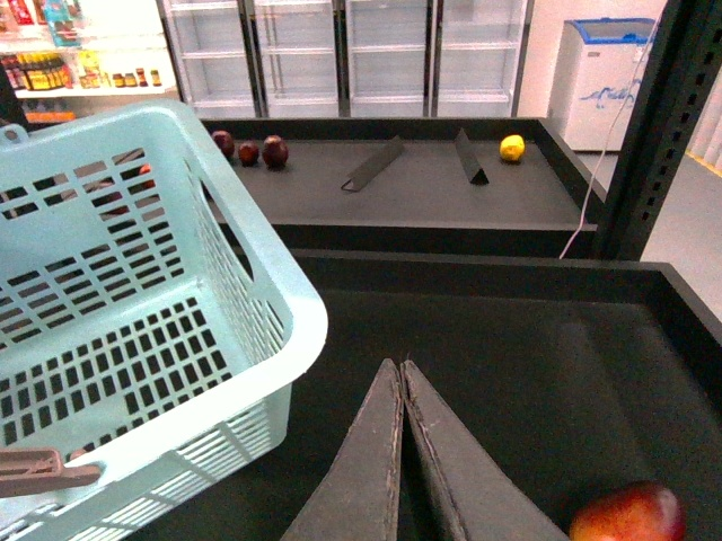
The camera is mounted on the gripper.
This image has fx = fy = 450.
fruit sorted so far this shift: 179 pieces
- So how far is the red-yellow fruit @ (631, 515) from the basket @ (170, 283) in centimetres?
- ~49.2 centimeters
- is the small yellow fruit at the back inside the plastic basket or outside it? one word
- Outside
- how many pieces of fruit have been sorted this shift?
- 179 pieces of fruit have been sorted so far this shift.
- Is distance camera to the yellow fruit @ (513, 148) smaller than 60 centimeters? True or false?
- false
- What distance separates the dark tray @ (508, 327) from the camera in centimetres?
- ~69.6 centimeters
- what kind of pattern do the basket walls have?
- They have rows of elongated slots cut through them.
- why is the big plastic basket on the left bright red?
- It isn't red, the basket is a pale mint green.
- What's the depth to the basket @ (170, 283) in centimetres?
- ~46.7 centimeters
